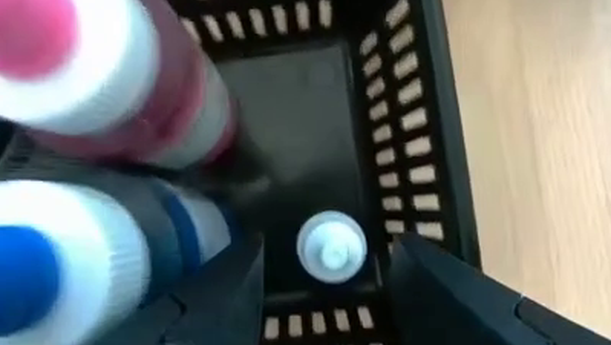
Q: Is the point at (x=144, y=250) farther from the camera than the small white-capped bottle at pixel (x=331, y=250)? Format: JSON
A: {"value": false}
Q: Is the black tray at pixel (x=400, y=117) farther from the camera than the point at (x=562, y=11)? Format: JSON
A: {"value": false}
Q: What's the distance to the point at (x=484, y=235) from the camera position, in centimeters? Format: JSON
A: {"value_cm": 16}
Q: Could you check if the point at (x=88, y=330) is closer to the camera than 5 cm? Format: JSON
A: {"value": false}
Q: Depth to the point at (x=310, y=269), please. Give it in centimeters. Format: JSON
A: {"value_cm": 12}
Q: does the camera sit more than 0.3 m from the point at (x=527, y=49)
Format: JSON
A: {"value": false}
